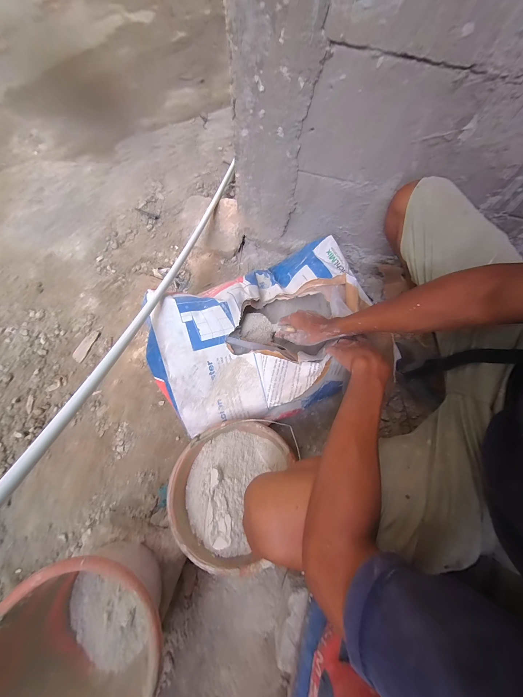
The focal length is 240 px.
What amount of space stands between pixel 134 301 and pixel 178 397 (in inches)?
16.16

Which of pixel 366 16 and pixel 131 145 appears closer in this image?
pixel 366 16

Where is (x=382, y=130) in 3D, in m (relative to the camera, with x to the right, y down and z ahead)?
(0.234, -0.420, 0.464)

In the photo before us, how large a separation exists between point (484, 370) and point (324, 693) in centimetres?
47.2

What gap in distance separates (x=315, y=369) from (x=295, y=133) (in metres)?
0.494

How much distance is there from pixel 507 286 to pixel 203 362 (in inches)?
19.62

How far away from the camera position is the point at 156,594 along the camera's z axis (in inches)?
16.34

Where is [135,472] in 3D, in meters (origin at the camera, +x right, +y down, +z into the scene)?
(-0.305, 0.301, 0.584)

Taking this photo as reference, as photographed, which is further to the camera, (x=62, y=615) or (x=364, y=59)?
(x=62, y=615)

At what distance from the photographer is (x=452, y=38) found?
0.349m

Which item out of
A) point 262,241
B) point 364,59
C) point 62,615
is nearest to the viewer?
point 364,59

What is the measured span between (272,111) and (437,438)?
677 mm

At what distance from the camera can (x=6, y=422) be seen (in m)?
0.662

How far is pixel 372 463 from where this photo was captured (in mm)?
282

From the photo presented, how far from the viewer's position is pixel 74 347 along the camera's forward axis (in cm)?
72.7

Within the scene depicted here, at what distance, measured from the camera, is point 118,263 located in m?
0.827

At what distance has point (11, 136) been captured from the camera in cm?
107.0

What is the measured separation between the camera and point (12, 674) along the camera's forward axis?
1.171 feet

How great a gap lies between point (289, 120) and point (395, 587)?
71.0 cm

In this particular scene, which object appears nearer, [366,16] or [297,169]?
[366,16]

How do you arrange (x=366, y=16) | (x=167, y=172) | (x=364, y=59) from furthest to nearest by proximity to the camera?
(x=167, y=172)
(x=364, y=59)
(x=366, y=16)

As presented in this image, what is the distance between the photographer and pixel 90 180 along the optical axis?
97.0 centimetres

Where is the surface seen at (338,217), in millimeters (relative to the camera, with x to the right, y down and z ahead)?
(209, -357, 653)
